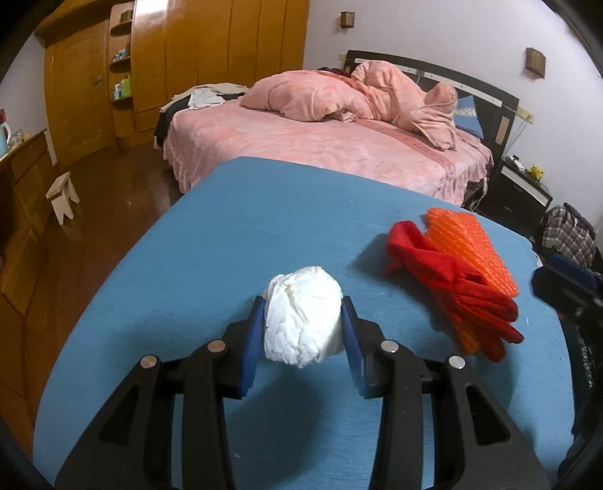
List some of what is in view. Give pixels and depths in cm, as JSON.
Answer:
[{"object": "blue table cover", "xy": [226, 226], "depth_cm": 24.2}, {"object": "red cloth", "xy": [445, 279], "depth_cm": 15.6}, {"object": "crumpled white paper ball", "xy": [302, 328], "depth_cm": 9.9}]

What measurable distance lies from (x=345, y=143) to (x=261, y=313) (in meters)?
0.64

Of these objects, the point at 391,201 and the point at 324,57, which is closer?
the point at 391,201

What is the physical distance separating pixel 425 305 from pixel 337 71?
1.95m

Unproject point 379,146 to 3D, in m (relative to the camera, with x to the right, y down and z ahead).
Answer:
(0.246, -0.328, 0.669)

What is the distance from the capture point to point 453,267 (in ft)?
0.51

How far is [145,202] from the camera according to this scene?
1.22 meters

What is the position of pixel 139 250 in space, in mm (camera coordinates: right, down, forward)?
(-175, 3, 202)

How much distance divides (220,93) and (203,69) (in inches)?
58.15

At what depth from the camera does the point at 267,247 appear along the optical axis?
8.81 inches

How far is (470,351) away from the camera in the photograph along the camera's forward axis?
0.14m

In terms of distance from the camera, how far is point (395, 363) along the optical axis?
2.64 inches

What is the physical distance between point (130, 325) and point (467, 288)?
0.890ft

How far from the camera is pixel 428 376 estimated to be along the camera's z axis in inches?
2.48

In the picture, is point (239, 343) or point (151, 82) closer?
point (239, 343)

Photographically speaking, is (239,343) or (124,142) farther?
(124,142)

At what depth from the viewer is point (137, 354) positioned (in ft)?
0.42

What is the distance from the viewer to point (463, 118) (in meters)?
1.29
